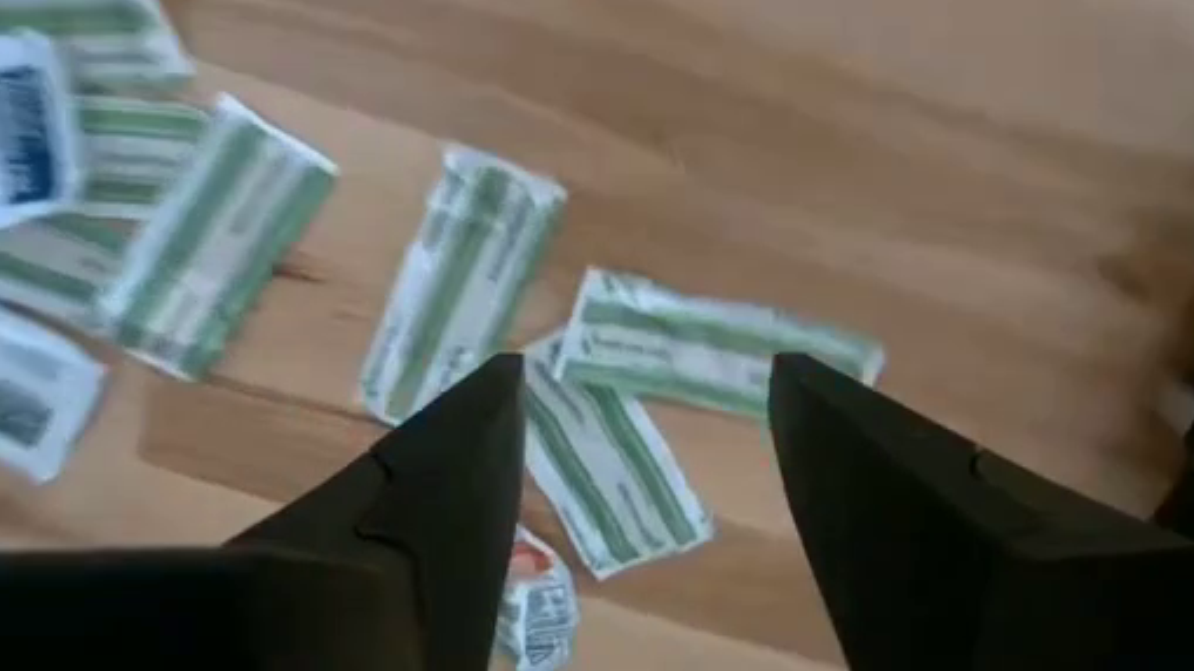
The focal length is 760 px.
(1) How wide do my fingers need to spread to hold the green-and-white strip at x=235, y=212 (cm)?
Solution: Around 3.4 cm
